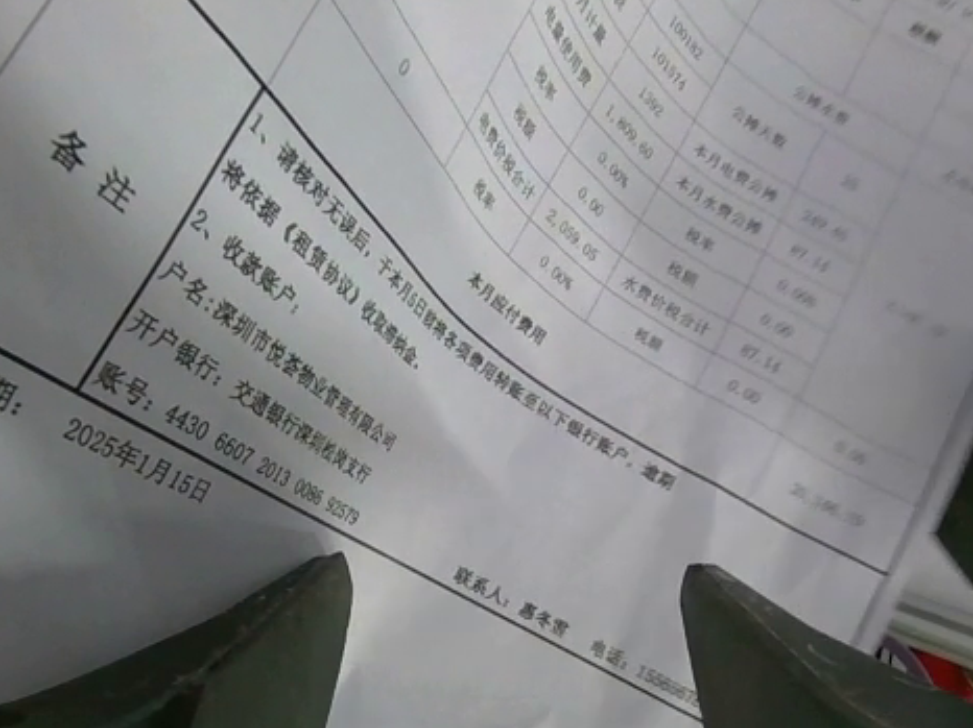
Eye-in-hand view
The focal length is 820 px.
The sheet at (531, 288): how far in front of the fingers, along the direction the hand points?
6.2 cm

